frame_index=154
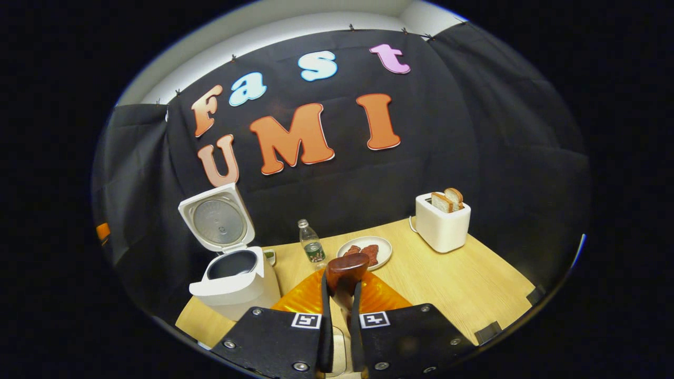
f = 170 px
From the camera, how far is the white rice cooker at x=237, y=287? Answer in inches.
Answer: 9.9 inches or so.
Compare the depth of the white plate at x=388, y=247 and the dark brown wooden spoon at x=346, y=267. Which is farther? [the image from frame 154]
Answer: The white plate, by depth.
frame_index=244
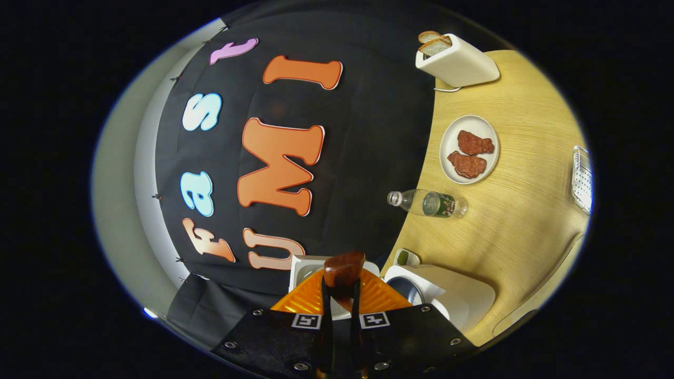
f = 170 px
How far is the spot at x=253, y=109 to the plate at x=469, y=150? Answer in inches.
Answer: Close to 27.2 inches.
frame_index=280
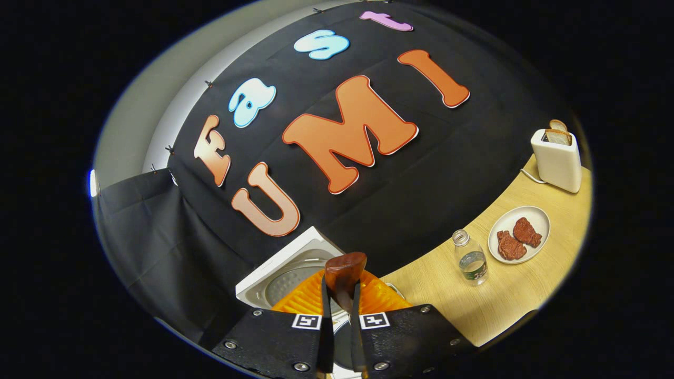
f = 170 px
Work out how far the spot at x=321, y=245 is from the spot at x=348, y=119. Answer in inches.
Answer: 16.8 inches
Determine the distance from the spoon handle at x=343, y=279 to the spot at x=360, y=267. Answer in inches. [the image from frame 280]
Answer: Looks like 0.6 inches.
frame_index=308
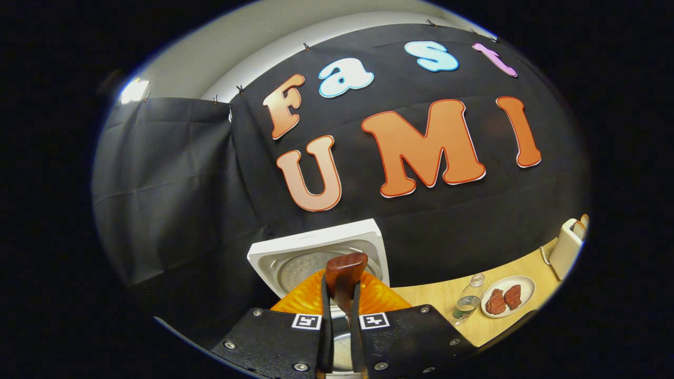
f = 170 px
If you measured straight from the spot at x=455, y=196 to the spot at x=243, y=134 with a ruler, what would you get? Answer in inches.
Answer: ~41.1 inches
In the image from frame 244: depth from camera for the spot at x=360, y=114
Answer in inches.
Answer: Looks like 20.8 inches.
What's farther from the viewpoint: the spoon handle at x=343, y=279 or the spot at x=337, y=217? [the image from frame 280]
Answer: That would be the spot at x=337, y=217.
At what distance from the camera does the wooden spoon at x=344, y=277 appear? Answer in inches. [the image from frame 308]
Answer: Approximately 4.0 inches.
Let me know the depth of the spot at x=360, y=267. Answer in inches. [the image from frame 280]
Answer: 4.1 inches or so.
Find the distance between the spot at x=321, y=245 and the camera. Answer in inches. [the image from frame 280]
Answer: That's 9.0 inches.
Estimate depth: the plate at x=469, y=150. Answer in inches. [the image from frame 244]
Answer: Around 12.4 inches.
